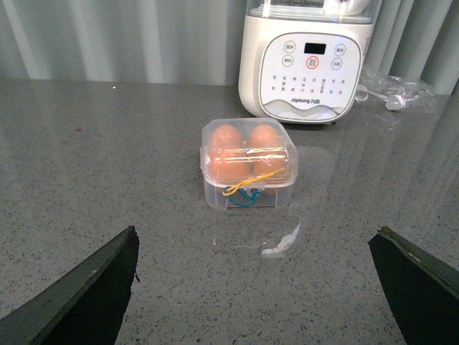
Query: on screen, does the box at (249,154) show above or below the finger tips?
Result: above
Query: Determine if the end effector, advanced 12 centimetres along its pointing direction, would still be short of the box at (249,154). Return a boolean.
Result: true
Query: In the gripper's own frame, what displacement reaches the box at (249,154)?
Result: right: 1.1 centimetres; down: 5.2 centimetres; forward: 17.6 centimetres
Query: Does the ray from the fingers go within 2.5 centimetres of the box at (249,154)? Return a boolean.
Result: false
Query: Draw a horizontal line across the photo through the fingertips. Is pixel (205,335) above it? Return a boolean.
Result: false
